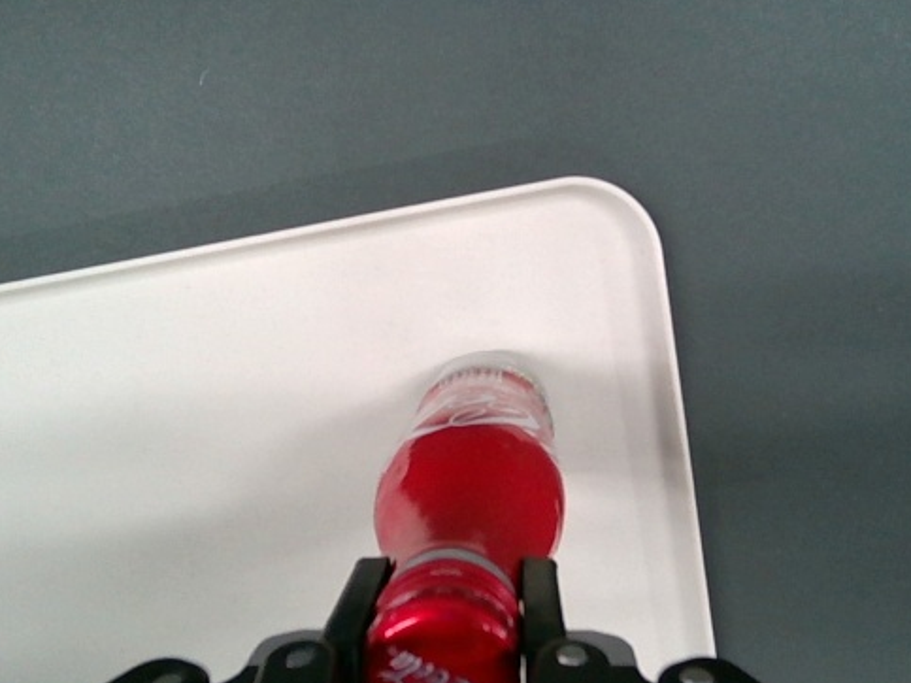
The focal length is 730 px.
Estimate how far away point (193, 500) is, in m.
0.325
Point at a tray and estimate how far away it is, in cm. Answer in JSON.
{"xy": [132, 453], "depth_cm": 32.2}
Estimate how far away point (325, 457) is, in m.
0.320
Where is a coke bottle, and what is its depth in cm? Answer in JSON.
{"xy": [468, 504], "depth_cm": 16.7}
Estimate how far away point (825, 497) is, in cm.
32.0
